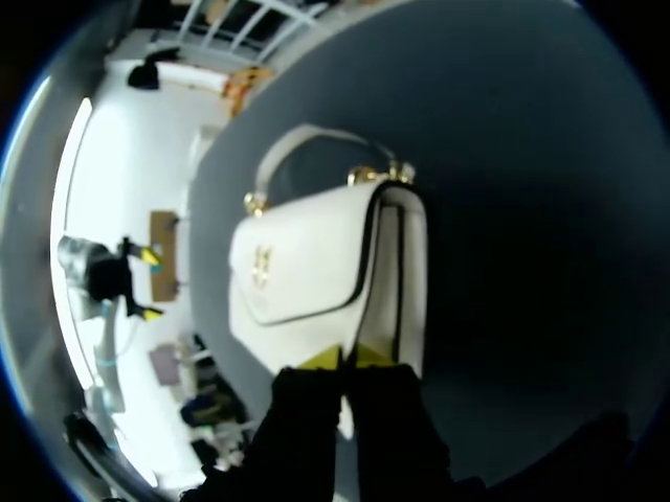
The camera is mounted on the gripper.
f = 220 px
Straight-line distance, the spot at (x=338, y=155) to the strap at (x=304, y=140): 6.5 cm.
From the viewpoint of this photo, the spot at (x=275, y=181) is 25.9 cm away.
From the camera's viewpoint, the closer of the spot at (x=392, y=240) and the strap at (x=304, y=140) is the spot at (x=392, y=240).
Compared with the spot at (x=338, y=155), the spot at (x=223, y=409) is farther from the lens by 176.3 cm.
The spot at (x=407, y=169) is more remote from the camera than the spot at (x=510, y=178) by 4.5 cm.
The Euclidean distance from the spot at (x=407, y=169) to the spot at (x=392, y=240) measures 5.5 cm.
